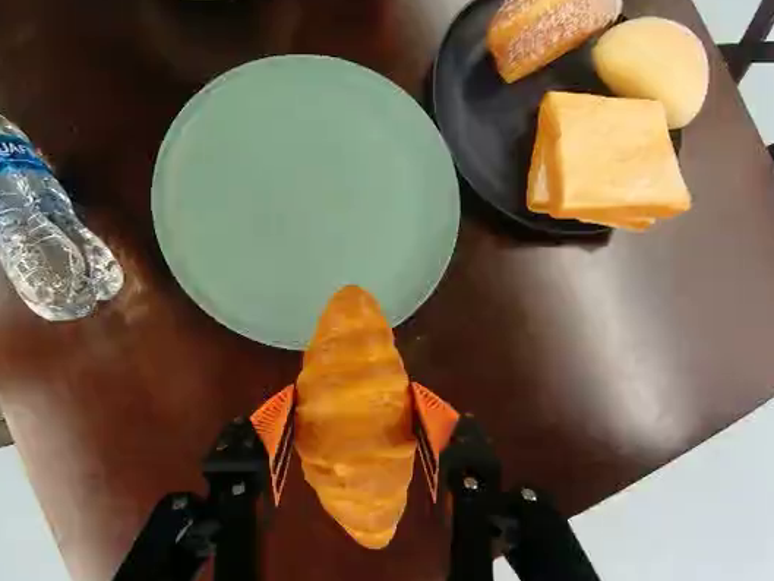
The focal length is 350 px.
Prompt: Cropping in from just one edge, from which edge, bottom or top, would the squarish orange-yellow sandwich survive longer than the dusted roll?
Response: top

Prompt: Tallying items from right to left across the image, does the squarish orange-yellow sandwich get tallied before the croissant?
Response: yes

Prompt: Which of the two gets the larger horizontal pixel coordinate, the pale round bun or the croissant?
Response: the pale round bun

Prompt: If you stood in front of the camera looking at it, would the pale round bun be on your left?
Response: yes

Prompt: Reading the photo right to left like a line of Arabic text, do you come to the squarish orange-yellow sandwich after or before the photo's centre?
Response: before

